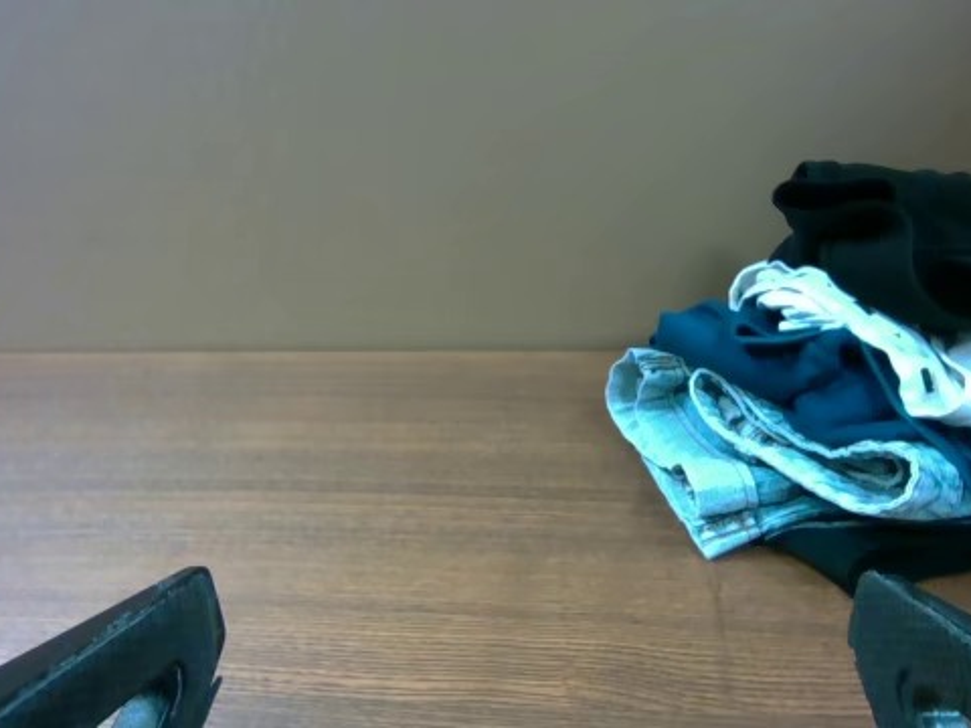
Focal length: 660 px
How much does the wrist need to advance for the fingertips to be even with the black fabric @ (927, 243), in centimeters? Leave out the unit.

27.8

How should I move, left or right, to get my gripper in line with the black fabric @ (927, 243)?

right

